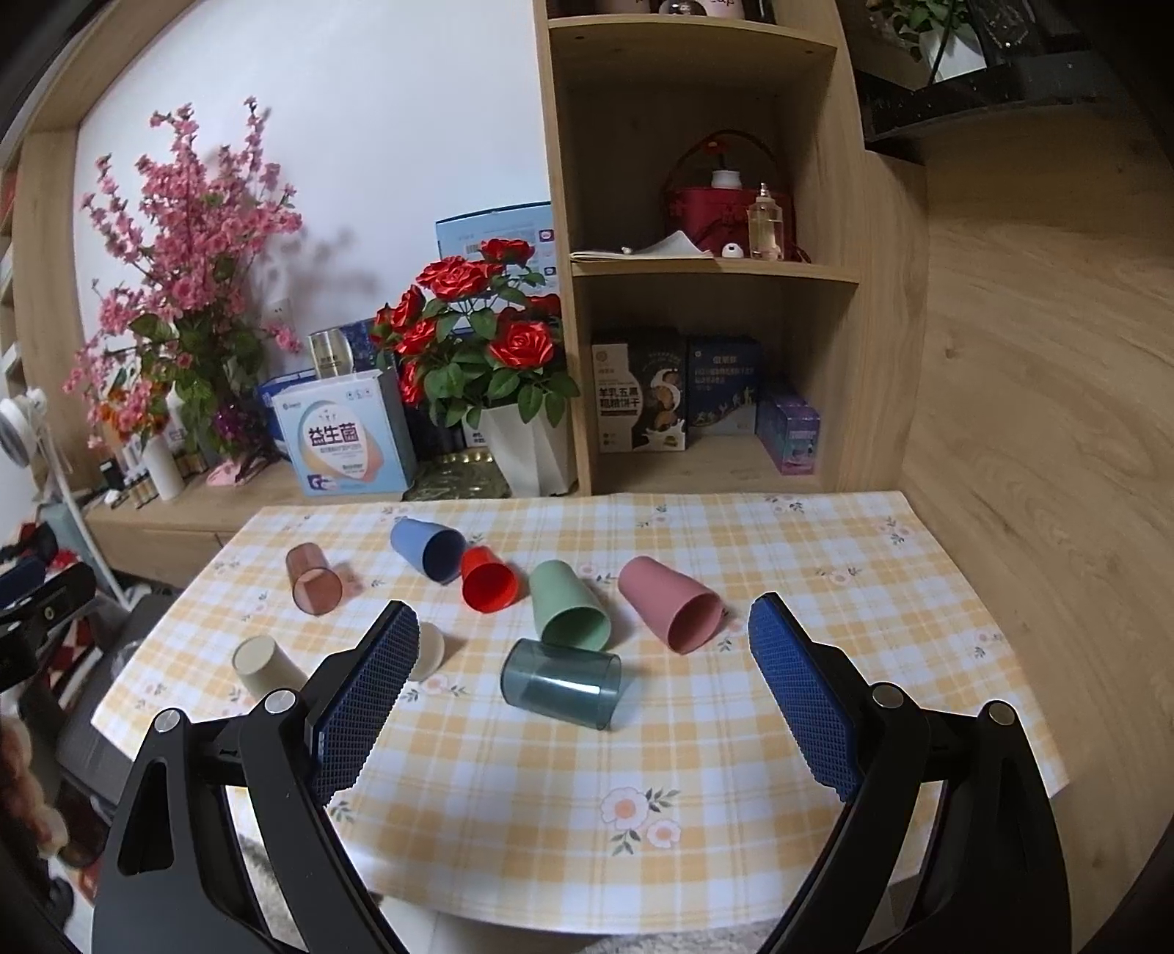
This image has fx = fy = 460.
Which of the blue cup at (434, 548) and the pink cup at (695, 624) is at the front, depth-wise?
The pink cup.

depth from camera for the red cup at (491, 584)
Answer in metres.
About 0.519 metres.

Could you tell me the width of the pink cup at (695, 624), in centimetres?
About 6.3 centimetres.

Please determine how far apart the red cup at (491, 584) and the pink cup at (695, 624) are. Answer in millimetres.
About 236 millimetres.

